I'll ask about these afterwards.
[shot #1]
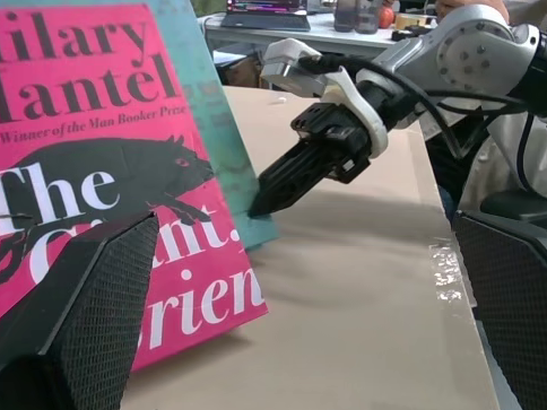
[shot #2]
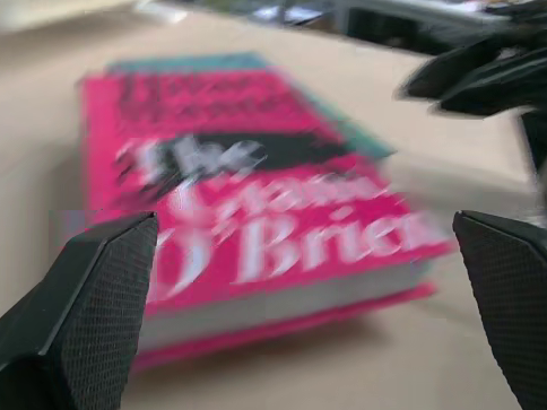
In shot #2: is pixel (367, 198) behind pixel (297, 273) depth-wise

yes

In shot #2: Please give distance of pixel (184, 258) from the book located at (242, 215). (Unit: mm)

39 mm

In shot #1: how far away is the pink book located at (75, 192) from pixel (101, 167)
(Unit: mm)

20 mm

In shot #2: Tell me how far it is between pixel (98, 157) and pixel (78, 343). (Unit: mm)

198 mm

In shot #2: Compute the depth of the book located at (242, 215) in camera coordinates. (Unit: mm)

211 mm

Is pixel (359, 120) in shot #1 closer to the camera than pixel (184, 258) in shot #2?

no

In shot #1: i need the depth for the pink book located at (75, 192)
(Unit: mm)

241 mm

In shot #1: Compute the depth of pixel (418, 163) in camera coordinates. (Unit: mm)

524 mm

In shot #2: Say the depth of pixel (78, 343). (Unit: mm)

62 mm

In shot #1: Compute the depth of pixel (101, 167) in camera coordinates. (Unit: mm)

251 mm

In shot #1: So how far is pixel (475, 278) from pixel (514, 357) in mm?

18 mm

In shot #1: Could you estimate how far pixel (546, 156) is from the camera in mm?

754 mm

